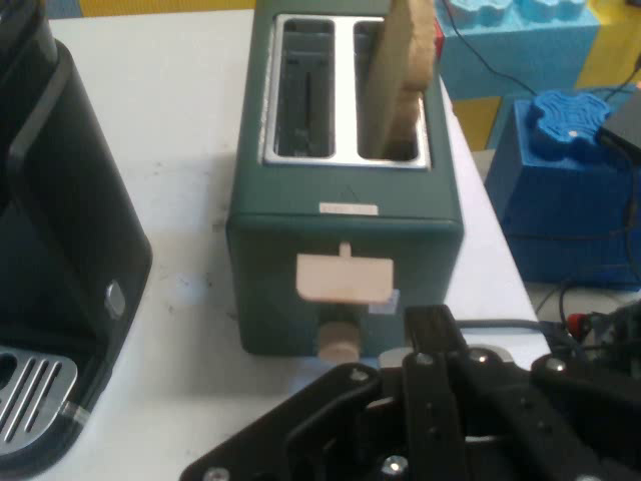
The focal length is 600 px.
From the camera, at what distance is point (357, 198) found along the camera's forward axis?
324 millimetres

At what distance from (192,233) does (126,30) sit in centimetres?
30.8

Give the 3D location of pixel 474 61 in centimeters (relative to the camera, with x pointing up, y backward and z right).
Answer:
(34.8, -119.1, 29.9)

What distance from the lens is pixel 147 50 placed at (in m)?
0.67

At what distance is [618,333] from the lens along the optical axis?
0.76 metres

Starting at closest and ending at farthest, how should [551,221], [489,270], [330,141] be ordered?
[330,141]
[489,270]
[551,221]

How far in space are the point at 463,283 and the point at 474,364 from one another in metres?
0.36

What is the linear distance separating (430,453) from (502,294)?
0.40m

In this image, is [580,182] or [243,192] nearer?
[243,192]

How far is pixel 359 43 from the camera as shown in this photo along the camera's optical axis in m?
0.43

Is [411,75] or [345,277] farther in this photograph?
[411,75]

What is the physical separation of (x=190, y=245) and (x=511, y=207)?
65.6 cm

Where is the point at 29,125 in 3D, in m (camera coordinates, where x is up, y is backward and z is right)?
(0.058, -0.311, -0.148)

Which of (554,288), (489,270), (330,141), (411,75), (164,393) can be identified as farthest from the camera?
(554,288)

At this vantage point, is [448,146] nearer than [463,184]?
Yes

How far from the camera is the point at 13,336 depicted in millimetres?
419

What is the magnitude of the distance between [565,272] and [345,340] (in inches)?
33.48

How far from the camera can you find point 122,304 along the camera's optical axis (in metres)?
0.43

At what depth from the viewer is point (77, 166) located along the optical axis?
360 millimetres

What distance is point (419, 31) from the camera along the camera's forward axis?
338 mm

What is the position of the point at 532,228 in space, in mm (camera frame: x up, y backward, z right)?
(18, -1035, 359)

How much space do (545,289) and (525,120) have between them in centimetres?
35.0

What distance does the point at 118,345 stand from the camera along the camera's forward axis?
436mm
